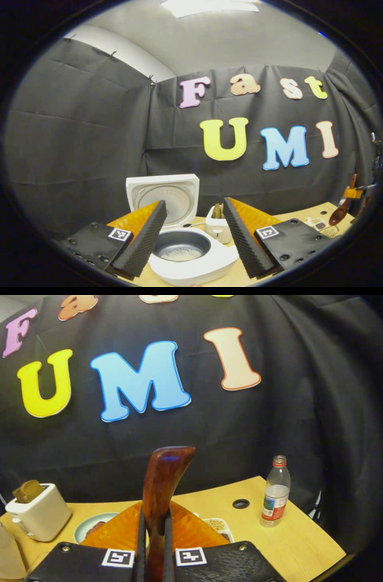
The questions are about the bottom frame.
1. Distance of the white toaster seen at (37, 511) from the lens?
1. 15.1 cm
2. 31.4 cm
2. 31.4 cm
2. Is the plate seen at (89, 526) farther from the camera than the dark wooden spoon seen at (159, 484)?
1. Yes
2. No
1. Yes
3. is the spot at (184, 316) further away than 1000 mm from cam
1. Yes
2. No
2. No
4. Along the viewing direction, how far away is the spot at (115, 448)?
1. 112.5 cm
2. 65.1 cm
2. 65.1 cm
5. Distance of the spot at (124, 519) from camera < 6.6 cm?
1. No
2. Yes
1. No
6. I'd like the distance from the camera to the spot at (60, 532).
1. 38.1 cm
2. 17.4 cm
1. 38.1 cm
